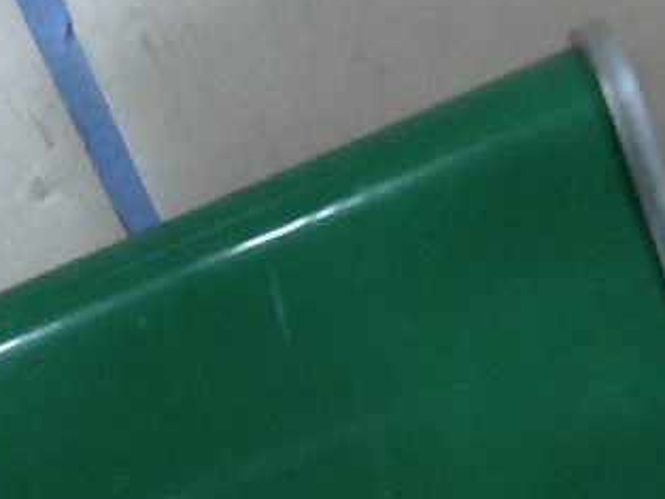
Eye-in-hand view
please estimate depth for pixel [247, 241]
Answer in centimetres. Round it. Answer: About 19 cm
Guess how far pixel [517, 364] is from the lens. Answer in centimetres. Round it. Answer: About 19 cm
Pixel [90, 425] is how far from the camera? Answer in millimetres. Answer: About 192 mm
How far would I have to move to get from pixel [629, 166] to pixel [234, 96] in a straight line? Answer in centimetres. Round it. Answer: About 11 cm
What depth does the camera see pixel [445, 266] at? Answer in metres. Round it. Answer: About 0.18 m
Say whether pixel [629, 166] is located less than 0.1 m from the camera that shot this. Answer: No
